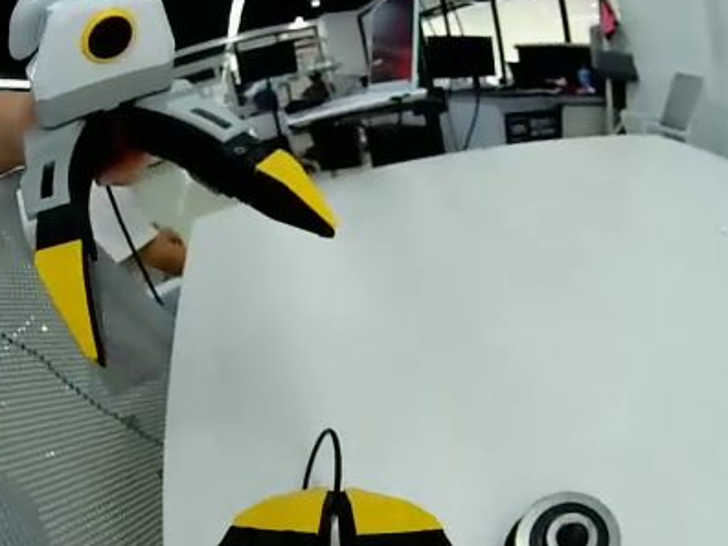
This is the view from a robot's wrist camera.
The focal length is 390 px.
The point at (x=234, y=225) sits 48.7 centimeters from the camera.
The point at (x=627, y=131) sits 190.0 centimeters from the camera.
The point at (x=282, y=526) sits 7.3 centimeters from the camera.
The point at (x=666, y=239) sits 30.8 centimeters from the camera.
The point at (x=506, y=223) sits 37.5 centimeters from the camera.
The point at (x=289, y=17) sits 446.7 centimeters from the camera.
